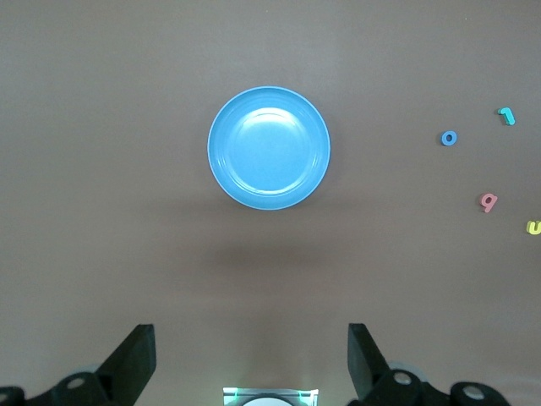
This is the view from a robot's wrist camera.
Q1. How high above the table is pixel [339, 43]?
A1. Approx. 0.0cm.

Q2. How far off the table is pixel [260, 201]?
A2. Approx. 1.7cm.

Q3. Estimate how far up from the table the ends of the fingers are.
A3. Approx. 41.3cm.

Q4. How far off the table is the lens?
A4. Approx. 55.8cm.

